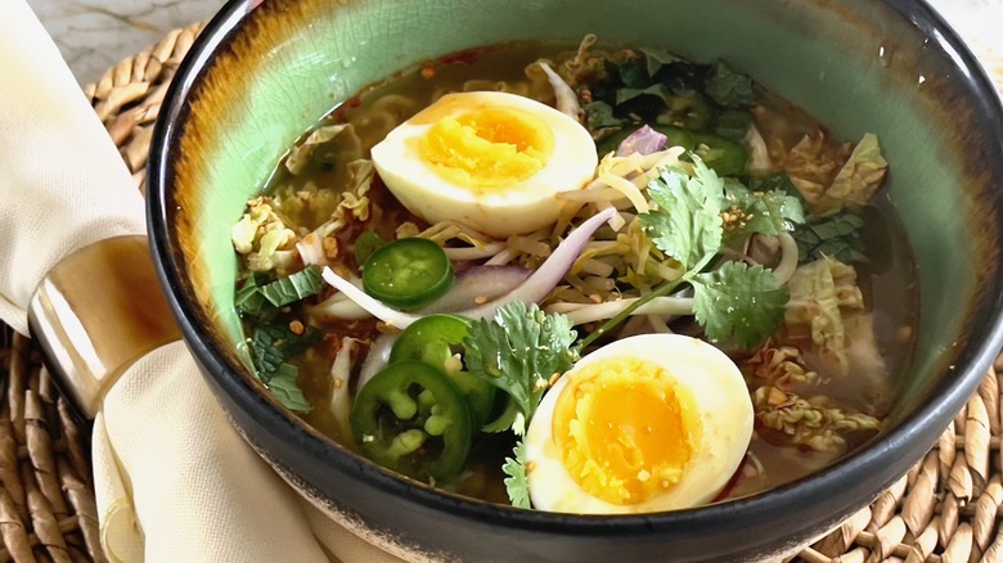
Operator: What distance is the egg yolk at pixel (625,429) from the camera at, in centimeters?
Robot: 36.1
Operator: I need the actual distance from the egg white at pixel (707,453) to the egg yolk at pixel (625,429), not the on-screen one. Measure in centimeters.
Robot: 1.8
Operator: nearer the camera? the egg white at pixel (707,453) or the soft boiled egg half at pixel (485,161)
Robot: egg white
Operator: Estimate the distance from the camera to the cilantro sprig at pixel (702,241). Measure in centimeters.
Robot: 38.6
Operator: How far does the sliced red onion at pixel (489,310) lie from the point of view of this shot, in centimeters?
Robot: 39.3
